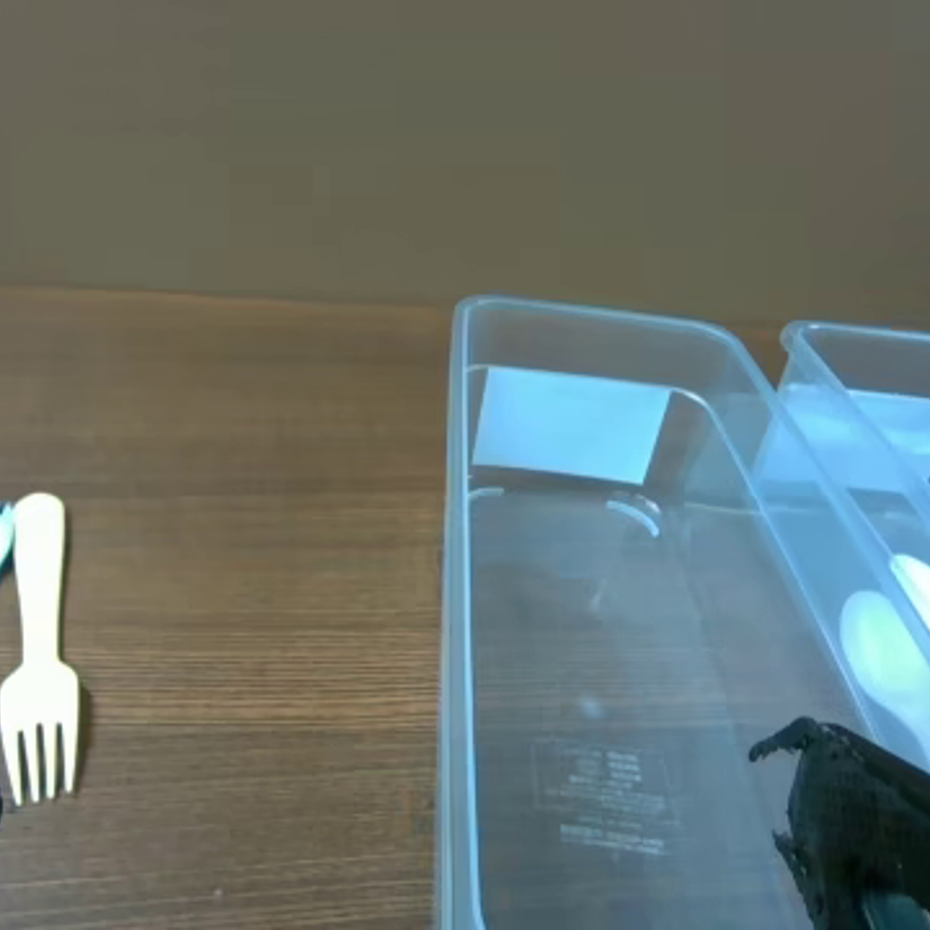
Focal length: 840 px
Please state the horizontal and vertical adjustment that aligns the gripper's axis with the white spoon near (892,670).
174 mm to the right; 119 mm down
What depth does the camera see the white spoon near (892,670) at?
291 mm
